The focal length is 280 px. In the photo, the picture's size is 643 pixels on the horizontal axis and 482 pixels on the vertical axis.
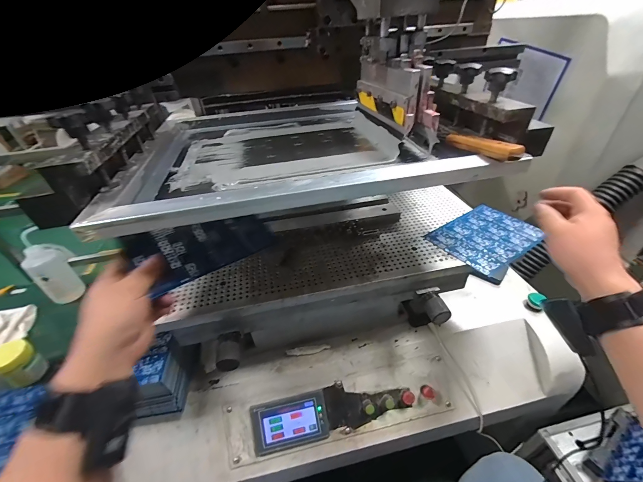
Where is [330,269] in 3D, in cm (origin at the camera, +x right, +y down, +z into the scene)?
(1.6, 4.9, 48.1)

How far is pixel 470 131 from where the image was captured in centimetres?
42.7

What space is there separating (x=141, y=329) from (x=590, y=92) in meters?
1.077

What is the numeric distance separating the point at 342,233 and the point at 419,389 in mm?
348

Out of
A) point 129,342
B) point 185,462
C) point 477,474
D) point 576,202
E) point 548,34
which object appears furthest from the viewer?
point 548,34

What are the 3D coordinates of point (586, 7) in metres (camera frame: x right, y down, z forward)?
(0.680, -0.600, 0.717)

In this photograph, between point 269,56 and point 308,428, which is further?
point 269,56

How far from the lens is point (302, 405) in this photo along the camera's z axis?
1.743 feet

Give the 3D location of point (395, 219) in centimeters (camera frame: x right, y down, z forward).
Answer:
(15.2, -4.5, 57.7)

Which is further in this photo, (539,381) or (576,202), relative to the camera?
(539,381)

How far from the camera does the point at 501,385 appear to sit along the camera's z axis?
58.9 centimetres

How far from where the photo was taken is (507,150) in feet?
1.036

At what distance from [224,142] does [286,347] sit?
1.362 ft

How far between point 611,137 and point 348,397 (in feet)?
3.048

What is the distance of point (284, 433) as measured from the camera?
0.523 meters

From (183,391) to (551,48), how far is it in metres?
1.278

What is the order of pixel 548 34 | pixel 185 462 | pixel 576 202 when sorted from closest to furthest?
pixel 576 202 < pixel 185 462 < pixel 548 34

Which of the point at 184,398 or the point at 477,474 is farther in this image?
the point at 477,474

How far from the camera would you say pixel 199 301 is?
17.26 inches

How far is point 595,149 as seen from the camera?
0.753m

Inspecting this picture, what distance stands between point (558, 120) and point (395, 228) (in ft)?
2.094

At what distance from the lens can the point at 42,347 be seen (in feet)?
2.193

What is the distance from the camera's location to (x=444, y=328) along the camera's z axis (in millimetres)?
590
